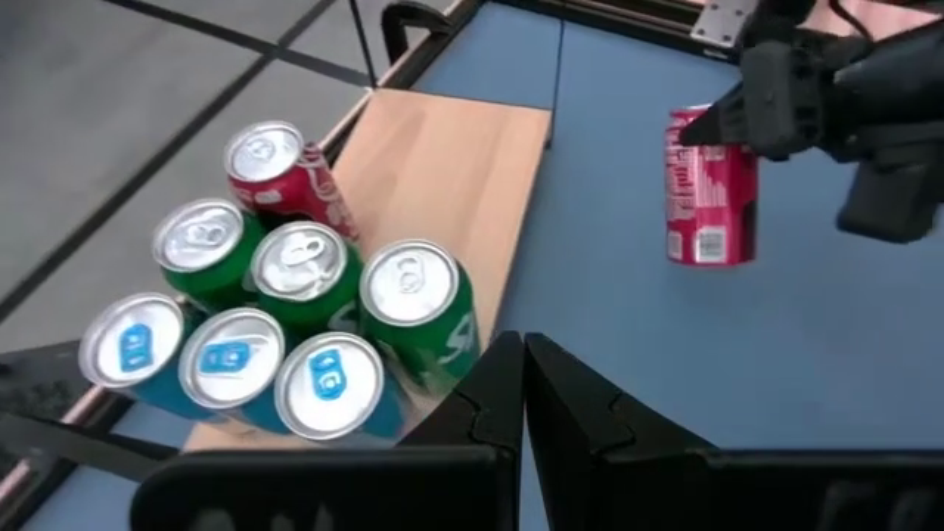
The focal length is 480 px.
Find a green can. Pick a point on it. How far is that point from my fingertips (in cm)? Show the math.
Where the fingertips would meet: pixel (520, 353), depth: about 11.0 cm
Green can: pixel (208, 236), depth: about 29.2 cm
Ahead = object depth - fingertip depth = 29.2 - 11.0 = 18.2 cm
Right of the fingertips: about -17.5 cm
Down from the fingertips: about -3.9 cm
Distance = sqrt(ahead^2 + right^2 + down^2) = sqrt(18.2^2 + (-17.5)^2 + (-3.9)^2) = 25.5 cm
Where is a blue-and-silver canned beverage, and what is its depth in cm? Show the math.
Position in the image: (233, 348)
Opposite edges: (230, 310), (235, 419)
Apparent span = sqrt((235 - 230)^2 + (419 - 310)^2) = 109 px
Physical span: about 5.6 cm
Depth = focal length * physical span / apparent span = 480 * 5.6 / 109 = 24.7 cm
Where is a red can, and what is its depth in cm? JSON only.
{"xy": [283, 185], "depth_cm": 31.8}
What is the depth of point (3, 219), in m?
1.62
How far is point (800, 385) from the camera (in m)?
0.39
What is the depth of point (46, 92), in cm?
191.6
